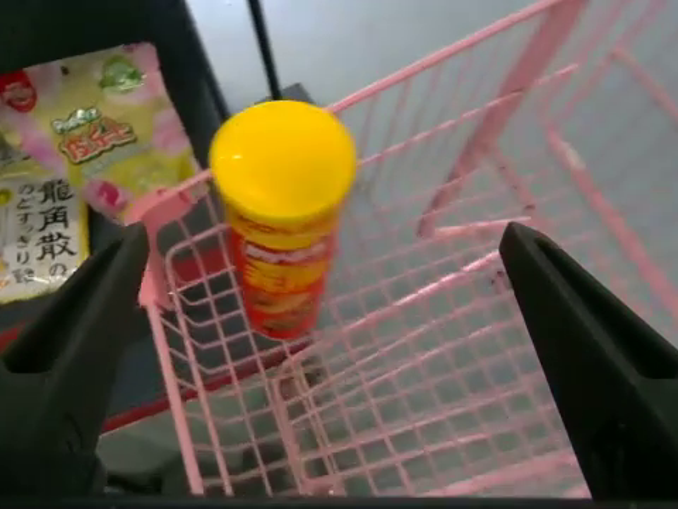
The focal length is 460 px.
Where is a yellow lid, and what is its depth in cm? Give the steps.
Position in the image: (283, 163)
Edge pixels: (211, 162), (355, 162)
Size in the image = 355 - 211 = 144 px
Real size ~ 6.5 cm
Distance from the camera = focal length * real size / size in the image = 460 * 6.5 / 144 = 20.8 cm
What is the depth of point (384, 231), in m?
1.04
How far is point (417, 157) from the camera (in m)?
1.11
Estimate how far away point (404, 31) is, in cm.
129.7
